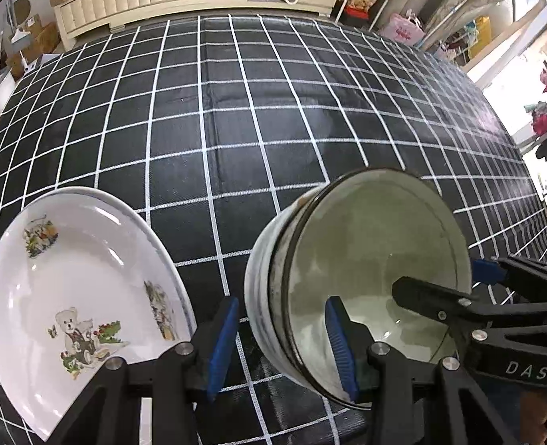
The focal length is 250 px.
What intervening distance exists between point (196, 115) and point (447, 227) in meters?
0.221

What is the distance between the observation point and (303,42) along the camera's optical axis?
295 mm

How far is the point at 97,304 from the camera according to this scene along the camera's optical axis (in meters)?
0.120

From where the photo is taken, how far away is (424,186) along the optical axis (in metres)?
0.097

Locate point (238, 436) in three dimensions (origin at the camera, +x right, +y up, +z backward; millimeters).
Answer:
(-27, -151, -124)

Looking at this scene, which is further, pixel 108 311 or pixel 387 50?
pixel 387 50

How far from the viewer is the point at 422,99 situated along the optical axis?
310 millimetres

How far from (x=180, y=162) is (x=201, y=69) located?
0.135 meters

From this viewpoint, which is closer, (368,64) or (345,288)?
(345,288)

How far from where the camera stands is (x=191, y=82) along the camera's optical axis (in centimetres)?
22.5

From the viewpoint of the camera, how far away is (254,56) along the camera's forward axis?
259 millimetres

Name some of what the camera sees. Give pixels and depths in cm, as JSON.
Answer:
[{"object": "white plate", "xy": [77, 272], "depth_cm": 12.1}, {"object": "big table", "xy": [277, 128], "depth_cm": 22.0}, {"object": "bowls", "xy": [356, 256], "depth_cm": 12.9}]

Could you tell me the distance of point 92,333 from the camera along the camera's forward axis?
0.370 feet

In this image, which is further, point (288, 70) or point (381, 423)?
point (288, 70)

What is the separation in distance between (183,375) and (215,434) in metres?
0.120

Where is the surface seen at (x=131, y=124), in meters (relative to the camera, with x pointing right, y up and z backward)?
(-0.138, 0.097, -0.194)

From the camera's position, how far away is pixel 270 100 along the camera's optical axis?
0.233m

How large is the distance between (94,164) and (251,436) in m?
0.257
